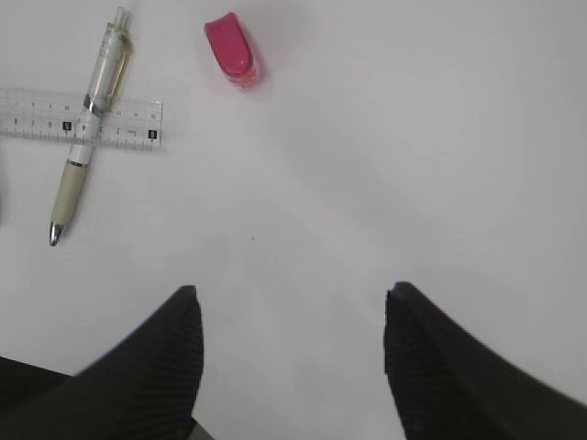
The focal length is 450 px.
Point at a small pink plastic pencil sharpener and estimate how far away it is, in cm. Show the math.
Pixel: (231, 48)
Edge pixels: (217, 60), (249, 46)
Apparent size = √((249 − 217)² + (60 − 46)²) = 35 px
True size ≈ 1.8 cm
Distance from the camera = focal length × true size / apparent size = 450 × 1.8 / 35 = 23.1 cm
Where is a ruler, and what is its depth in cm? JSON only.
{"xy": [35, 115], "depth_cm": 26.5}
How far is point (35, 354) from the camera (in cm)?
29.6
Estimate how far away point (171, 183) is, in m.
0.281
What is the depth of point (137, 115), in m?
0.269
